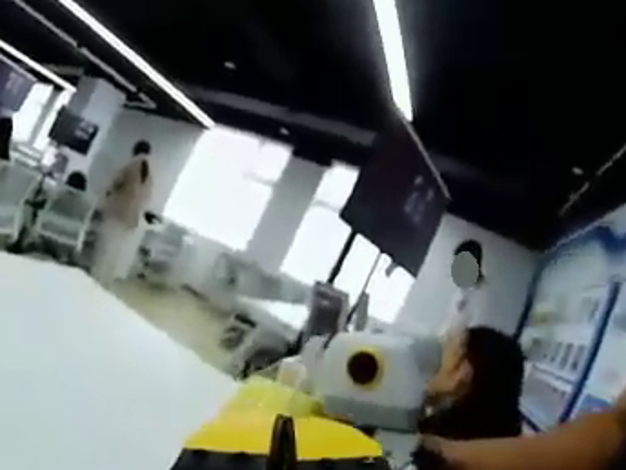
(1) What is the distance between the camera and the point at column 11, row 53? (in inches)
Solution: 174.7 inches.
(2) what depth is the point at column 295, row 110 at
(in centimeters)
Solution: 452.2 centimeters.
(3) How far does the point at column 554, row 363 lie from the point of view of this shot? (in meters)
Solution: 2.515 meters.
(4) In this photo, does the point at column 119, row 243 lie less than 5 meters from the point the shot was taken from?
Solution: Yes.
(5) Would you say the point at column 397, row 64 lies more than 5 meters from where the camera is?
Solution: No.
